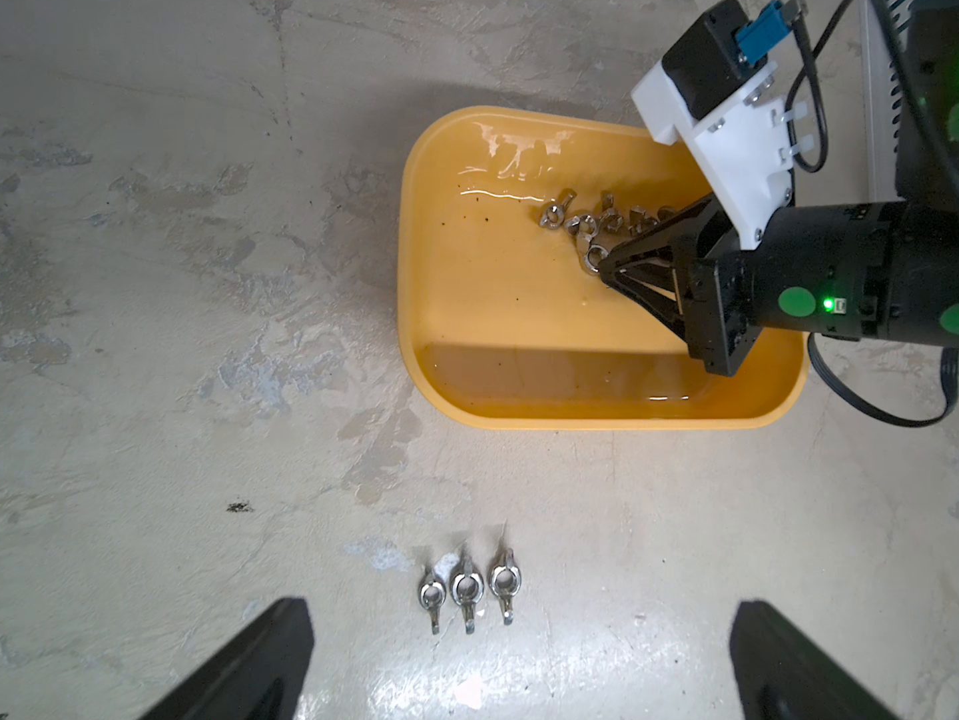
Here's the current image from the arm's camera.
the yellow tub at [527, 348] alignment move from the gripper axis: 1 mm to the left / 33 mm down
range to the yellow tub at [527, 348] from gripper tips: 208 mm
